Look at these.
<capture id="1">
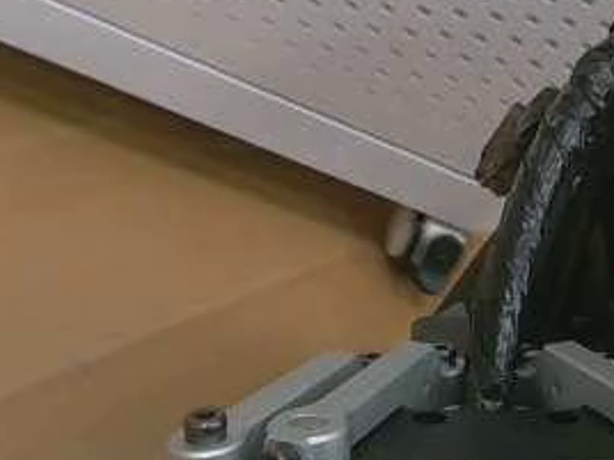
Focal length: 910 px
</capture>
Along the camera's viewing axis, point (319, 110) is 626 millimetres out.
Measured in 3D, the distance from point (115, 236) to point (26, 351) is 106 millimetres.
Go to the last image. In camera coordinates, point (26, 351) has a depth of 537 millimetres.
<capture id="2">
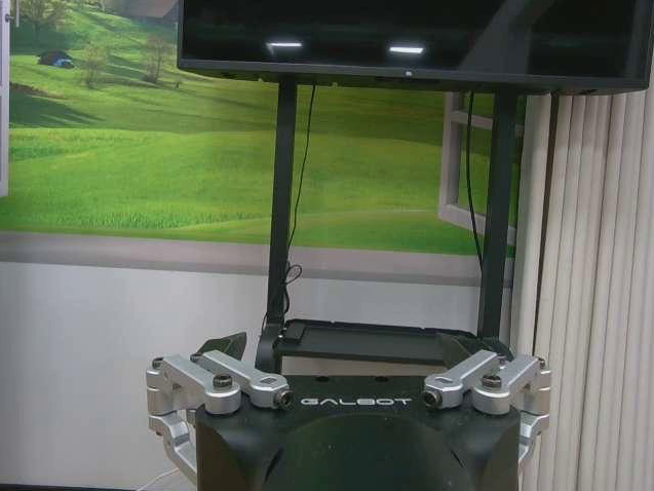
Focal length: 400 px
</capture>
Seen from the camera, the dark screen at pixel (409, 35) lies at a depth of 826 millimetres.
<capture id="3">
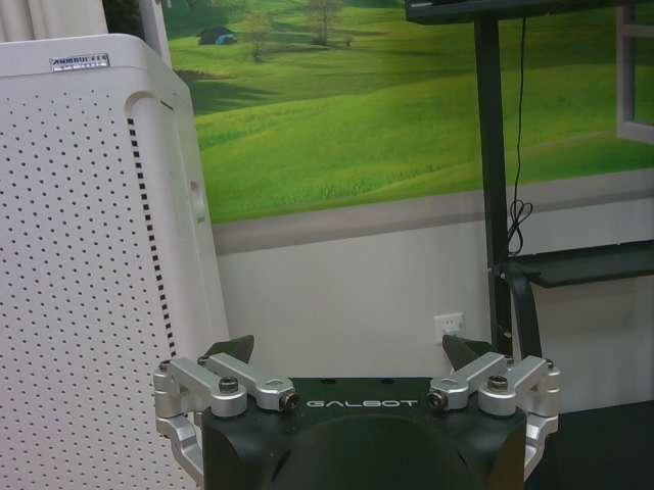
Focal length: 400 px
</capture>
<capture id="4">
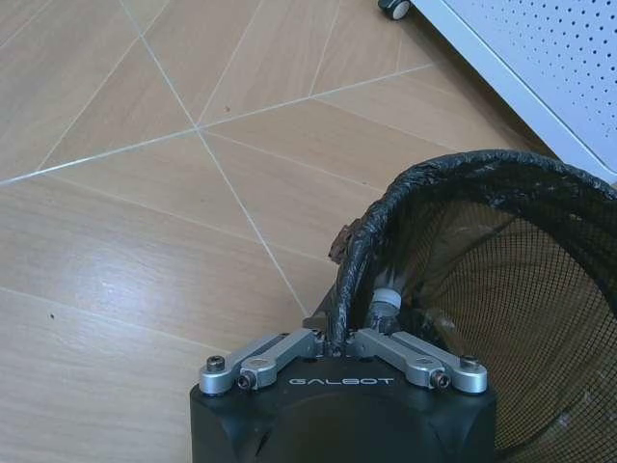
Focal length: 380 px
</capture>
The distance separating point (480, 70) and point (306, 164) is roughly 379 millimetres.
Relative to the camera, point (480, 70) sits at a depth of 667 millimetres.
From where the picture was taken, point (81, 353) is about 377 millimetres away.
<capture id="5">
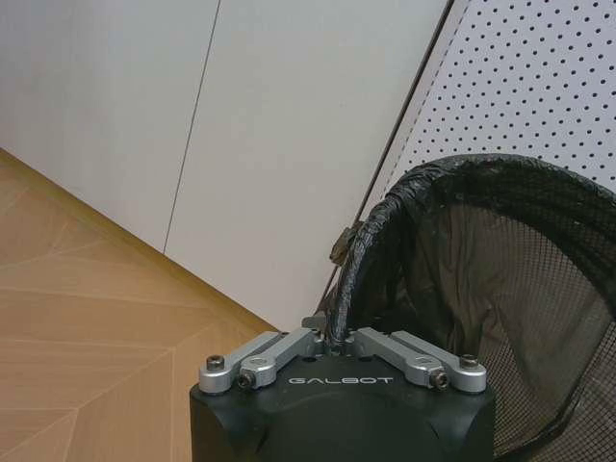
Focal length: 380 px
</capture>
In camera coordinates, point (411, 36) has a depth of 570 millimetres.
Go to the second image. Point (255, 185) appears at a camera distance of 1078 millimetres.
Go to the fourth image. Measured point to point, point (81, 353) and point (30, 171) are 231 millimetres apart.
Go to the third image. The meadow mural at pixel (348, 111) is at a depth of 1046 millimetres.
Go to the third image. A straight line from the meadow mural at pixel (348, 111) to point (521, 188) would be 524 millimetres long.
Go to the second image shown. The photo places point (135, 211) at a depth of 1077 millimetres.
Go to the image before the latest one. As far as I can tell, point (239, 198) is 499 millimetres from the camera.
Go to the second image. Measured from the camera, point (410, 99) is 1071 millimetres away.
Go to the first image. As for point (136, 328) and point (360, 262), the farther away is point (360, 262).
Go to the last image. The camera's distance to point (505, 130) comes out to 521 millimetres.
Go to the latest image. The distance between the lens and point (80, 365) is 638 millimetres.
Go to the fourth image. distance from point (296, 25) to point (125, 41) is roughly 297 millimetres
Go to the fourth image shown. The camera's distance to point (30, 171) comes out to 445 millimetres.
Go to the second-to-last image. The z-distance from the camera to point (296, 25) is 692 millimetres.
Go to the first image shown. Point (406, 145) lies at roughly 632 millimetres from the camera.
